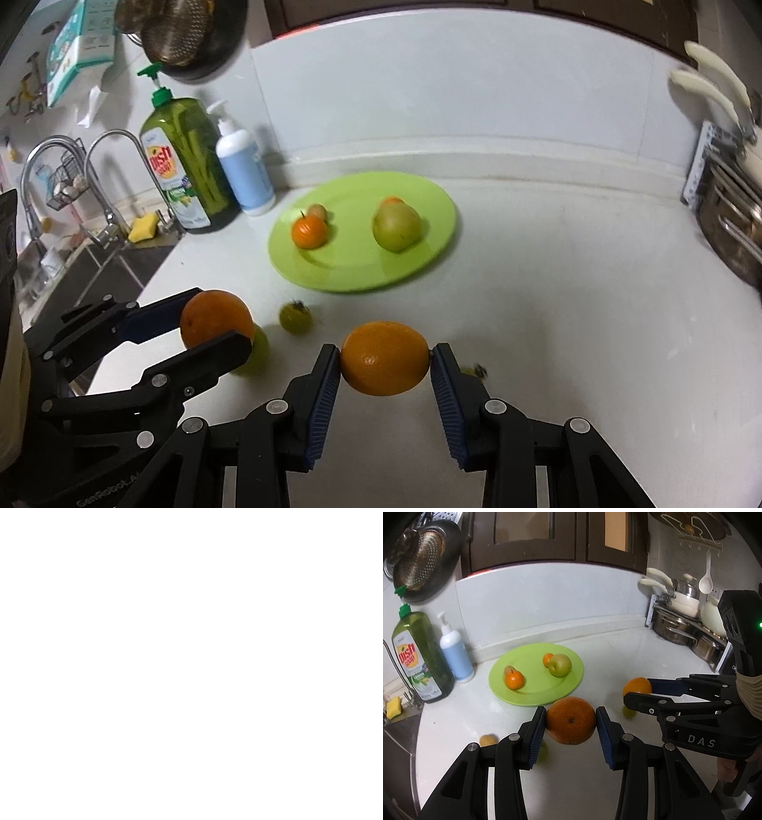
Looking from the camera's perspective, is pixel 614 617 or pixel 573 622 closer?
pixel 573 622

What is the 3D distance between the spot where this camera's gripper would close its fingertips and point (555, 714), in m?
0.027

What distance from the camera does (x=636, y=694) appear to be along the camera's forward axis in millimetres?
133

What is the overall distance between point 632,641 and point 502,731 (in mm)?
487

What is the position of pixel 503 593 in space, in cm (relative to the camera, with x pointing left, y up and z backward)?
(17.4, 20.6, -31.0)

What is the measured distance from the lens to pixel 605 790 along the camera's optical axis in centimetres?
14.7

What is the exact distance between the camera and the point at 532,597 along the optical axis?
1.162 ft

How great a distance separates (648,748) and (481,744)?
22.2cm

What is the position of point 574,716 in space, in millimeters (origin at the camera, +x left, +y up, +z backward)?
(-3, -32, -103)

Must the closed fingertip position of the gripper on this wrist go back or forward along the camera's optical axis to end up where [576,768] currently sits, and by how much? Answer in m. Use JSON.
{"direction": "forward", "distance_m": 0.047}

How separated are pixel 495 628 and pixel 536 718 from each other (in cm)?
35.6

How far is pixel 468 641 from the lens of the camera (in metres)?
0.332

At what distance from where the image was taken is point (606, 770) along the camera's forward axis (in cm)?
17.3

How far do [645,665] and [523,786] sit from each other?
39.9 cm

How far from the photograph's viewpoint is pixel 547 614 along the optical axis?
0.405 m

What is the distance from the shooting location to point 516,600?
0.338m

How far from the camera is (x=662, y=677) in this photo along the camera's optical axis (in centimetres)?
33.3

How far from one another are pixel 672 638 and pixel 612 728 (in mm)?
603

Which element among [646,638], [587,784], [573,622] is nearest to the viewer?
[587,784]

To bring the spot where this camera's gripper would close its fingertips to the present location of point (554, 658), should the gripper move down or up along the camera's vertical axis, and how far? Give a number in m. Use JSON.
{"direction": "up", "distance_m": 0.065}

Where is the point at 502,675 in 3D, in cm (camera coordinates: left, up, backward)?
(15.7, -0.7, -30.9)

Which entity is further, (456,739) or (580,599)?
(580,599)

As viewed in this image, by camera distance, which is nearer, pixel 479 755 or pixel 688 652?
pixel 479 755

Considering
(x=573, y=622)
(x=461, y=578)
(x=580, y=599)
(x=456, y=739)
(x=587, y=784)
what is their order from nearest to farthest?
(x=587, y=784), (x=456, y=739), (x=461, y=578), (x=580, y=599), (x=573, y=622)

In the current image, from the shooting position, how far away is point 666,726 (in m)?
0.075

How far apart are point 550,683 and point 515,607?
0.234 metres

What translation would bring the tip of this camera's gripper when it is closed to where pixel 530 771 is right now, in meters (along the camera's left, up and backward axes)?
(0.057, -0.108, -0.038)
